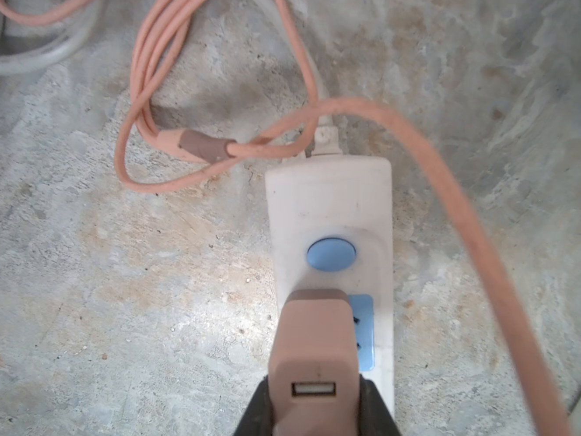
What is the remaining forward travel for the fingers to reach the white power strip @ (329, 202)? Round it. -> 0.04 m from the fingertips.
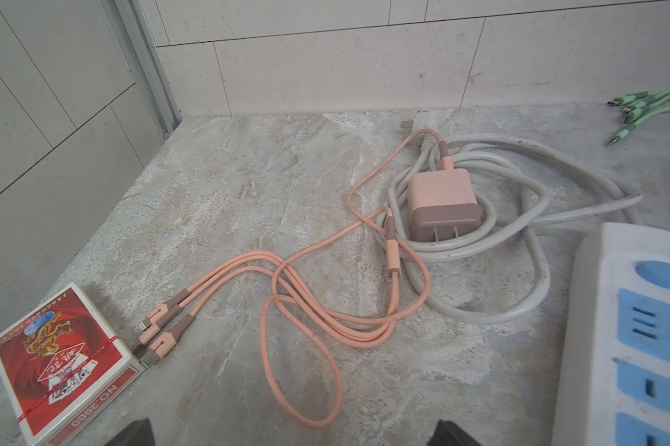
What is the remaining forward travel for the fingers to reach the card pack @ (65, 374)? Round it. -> 0.06 m from the fingertips.
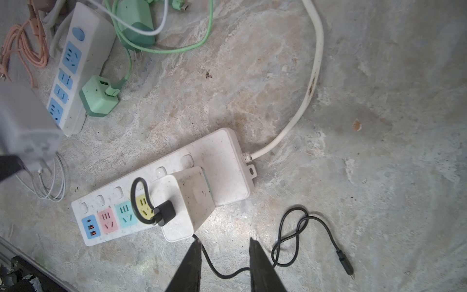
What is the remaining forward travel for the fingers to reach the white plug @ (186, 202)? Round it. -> 0.05 m from the fingertips.
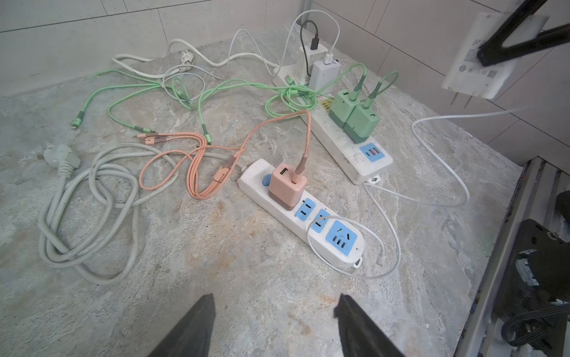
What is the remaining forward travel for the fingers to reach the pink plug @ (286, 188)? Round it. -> 0.16 m from the fingertips.
